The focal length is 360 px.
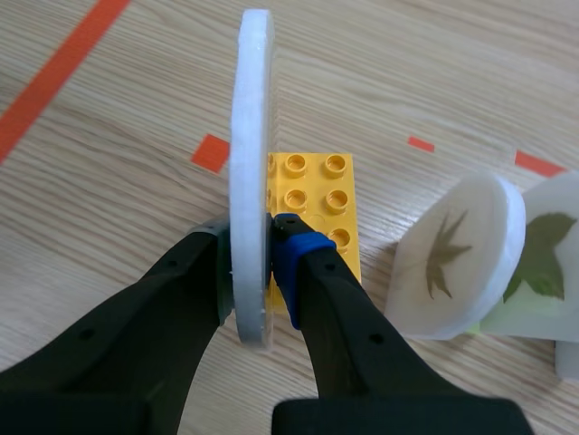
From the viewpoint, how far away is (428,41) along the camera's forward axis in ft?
0.79

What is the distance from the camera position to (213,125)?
21.6 centimetres

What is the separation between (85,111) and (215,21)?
104 mm

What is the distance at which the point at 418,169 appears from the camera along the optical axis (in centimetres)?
21.3

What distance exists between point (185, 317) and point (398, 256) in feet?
0.45

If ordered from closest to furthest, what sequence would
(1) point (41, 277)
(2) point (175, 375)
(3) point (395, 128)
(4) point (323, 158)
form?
(2) point (175, 375)
(4) point (323, 158)
(1) point (41, 277)
(3) point (395, 128)

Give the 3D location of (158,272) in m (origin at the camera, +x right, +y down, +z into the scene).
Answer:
(-0.032, 0.013, 0.084)

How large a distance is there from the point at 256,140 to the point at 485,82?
22.1 centimetres

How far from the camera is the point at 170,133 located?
8.38 inches

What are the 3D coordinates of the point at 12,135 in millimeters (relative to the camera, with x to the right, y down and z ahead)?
(-168, -48, 208)

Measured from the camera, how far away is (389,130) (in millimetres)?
220

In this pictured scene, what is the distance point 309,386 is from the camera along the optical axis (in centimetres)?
17.6

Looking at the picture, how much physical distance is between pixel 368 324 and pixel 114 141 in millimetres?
199

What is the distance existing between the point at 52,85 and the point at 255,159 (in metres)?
0.22

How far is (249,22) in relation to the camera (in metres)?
0.08

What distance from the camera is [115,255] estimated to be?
19.0 centimetres

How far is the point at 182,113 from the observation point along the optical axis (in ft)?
0.71

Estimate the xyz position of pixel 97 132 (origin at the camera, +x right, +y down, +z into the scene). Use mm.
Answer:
(-119, -50, 211)

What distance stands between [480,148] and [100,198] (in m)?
0.23

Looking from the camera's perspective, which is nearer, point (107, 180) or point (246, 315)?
point (246, 315)

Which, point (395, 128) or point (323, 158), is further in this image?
point (395, 128)

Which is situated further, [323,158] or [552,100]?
[552,100]

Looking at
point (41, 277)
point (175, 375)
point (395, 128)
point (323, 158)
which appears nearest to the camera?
point (175, 375)
